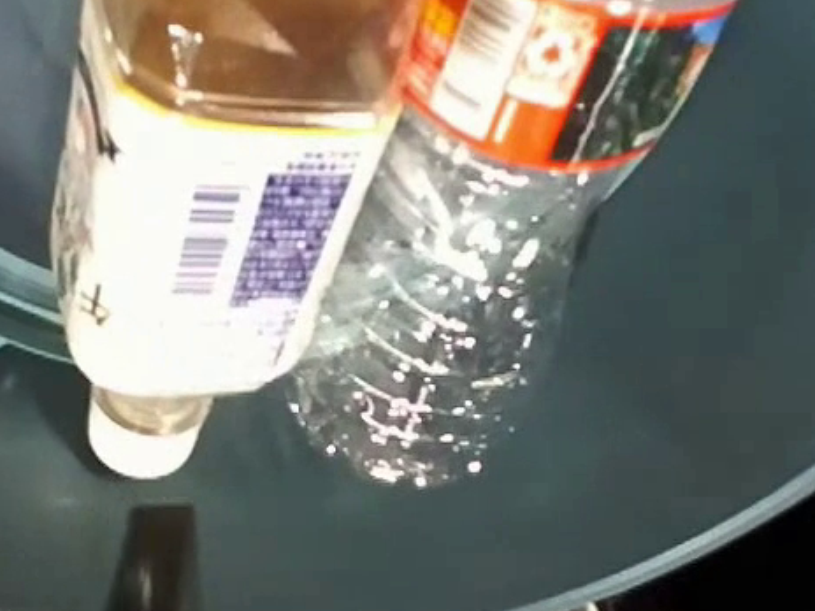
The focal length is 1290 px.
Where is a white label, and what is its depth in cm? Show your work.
Position in the image: (208, 204)
Edges: (60, 173), (326, 283)
Apparent size = sqrt((326 - 60)**2 + (283 - 173)**2) = 288 px
Actual size ~ 6.1 cm
Depth = focal length * actual size / apparent size = 1290 * 6.1 / 288 = 27.3 cm
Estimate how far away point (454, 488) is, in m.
0.348
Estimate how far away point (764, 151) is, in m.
0.317
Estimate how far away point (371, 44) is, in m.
0.238
